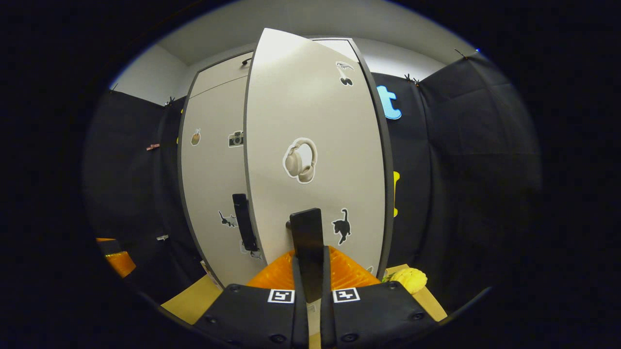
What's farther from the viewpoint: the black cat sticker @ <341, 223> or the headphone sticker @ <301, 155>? It's the black cat sticker.
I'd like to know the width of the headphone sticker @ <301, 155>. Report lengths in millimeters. Roughly 32 mm.
